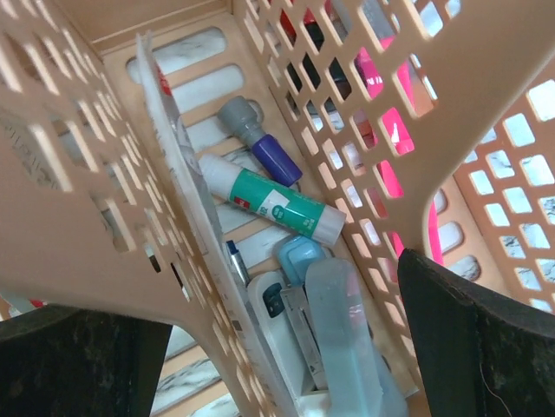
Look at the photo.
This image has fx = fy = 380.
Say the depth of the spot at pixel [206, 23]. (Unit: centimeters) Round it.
It's roughly 23 cm from the lens.
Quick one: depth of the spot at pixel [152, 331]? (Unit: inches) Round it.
Around 5 in.
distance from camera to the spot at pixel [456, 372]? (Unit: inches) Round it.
It's roughly 4 in from the lens.
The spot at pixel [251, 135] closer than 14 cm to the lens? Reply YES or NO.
NO
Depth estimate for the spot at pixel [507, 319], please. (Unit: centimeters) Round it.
Its depth is about 7 cm.
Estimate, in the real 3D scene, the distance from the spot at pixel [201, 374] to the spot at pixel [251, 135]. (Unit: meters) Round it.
It's about 0.14 m.
